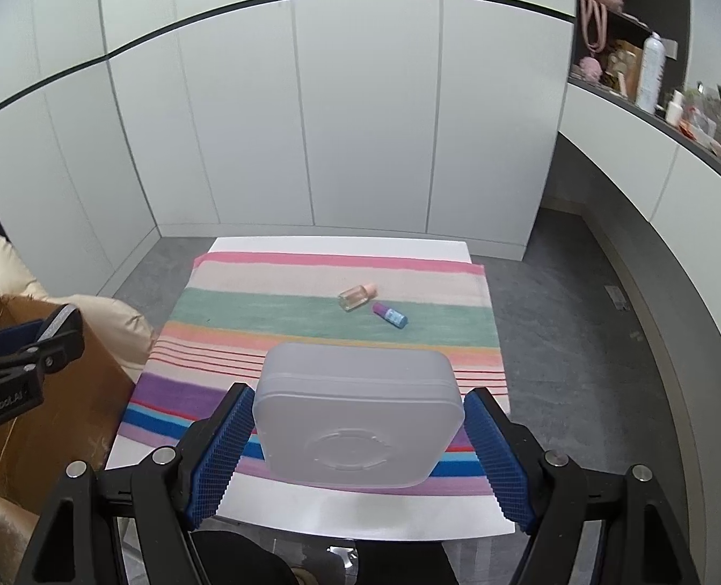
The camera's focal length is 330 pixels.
Looking at this photo, would you say the small peach-capped bottle seen at column 357, row 295 is nearer to the camera than the frosted white plastic box seen at column 355, row 409?

no

Range to the point at column 224, row 261 (millimeters)? Roughly is fine. Don't use digits.

six hundred thirty-six millimetres

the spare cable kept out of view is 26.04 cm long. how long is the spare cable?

the spare cable is 26.04 cm long.

What depth does the camera see the point at column 563, row 358 at (millimeters)? Roughly is fine. Don't use digits.

nine hundred seventy-two millimetres

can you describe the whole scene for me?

a white table with a multicolored striped cloth stands on a grey floor in front of white cabinet panels. a gripper with blue pads holds a translucent white box at the near side, and a little bottle and a small purple and blue tube lie further back. there's a cardboard box on the left and a shelf with bottles and other bits at the upper right.

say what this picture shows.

a two-jawed gripper holds a pale plastic container over a table covered with a colorful striped cloth, with two small items lying on it.

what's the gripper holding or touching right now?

it's holding a frosted white plastic box between its two blue pads.

